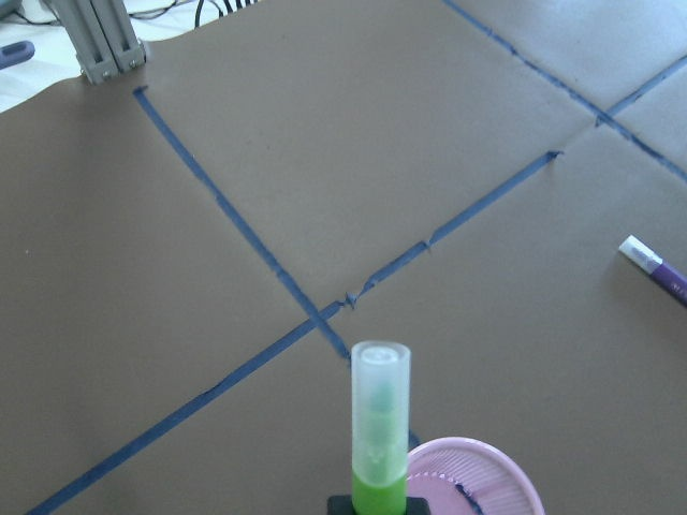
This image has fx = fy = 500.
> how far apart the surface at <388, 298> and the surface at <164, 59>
0.401 m
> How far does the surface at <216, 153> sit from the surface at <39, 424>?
0.293 m
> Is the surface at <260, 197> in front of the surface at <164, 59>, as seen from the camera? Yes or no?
Yes
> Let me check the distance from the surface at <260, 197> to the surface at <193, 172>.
0.077 m
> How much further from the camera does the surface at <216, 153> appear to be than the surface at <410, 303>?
0.083 m
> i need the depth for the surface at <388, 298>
0.439 m
